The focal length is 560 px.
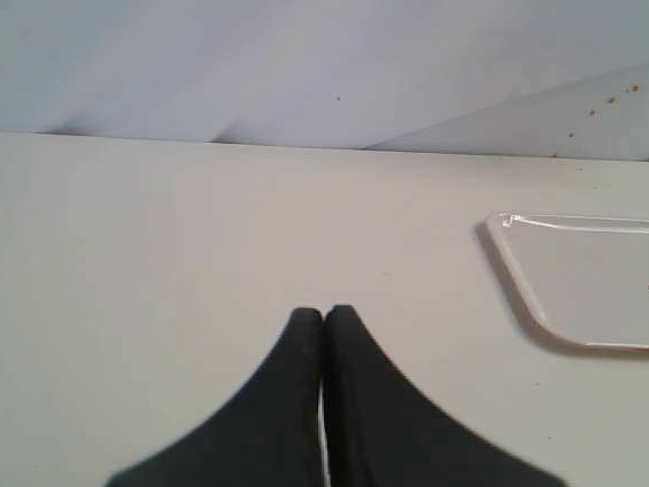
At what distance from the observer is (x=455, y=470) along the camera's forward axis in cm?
6.4

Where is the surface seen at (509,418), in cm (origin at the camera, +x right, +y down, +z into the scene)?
(11.3, 10.7, 34.9)

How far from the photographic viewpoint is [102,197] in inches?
22.06

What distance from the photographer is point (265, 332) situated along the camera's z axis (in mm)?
402

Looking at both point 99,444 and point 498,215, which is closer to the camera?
point 99,444

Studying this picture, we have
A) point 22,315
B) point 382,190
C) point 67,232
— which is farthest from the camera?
point 382,190

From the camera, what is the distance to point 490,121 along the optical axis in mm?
690

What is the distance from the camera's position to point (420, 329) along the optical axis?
414 mm

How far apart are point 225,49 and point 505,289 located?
40.7cm

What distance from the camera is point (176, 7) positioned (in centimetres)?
60.8

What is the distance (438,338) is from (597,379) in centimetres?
10.5

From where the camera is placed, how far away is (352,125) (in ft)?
2.259

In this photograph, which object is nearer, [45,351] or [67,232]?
[45,351]

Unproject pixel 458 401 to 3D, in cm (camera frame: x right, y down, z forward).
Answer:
(8.4, 9.9, 35.8)

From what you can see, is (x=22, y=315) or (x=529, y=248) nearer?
(x=22, y=315)

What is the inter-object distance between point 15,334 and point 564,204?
0.522m

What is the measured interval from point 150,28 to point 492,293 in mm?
465

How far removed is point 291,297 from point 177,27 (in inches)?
14.37

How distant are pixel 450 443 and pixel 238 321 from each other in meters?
0.352

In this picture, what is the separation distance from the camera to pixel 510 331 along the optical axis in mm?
417

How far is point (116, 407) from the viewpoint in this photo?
0.342m

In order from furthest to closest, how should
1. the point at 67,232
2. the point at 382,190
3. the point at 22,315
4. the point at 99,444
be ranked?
the point at 382,190 → the point at 67,232 → the point at 22,315 → the point at 99,444

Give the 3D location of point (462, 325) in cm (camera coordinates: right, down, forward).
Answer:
(10.3, 6.1, 42.0)
